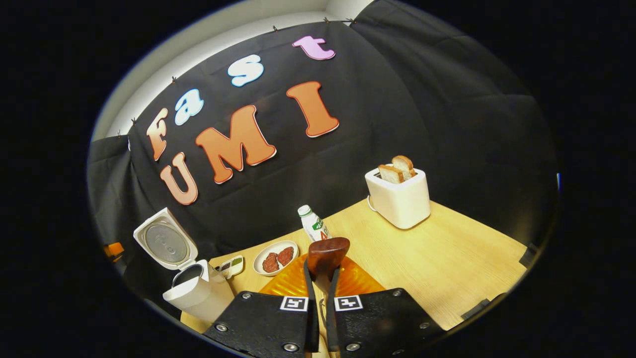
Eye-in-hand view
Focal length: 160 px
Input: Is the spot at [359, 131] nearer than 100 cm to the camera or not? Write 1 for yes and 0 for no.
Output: 1
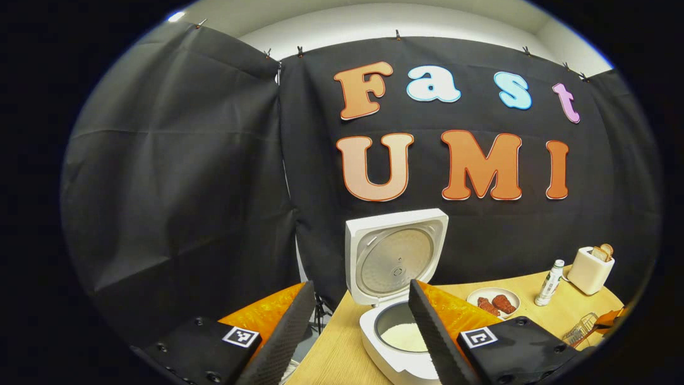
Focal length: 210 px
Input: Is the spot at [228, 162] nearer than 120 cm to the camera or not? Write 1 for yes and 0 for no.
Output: 1
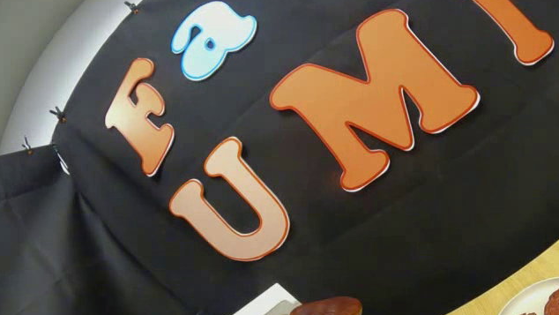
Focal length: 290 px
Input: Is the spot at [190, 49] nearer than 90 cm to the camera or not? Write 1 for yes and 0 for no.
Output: 1
